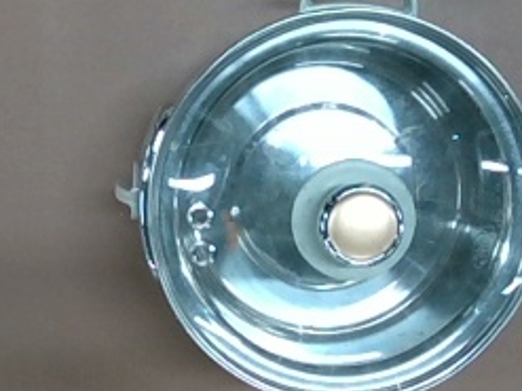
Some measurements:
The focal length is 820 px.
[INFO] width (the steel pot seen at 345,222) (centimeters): 23.9
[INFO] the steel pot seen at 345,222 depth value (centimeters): 43.7
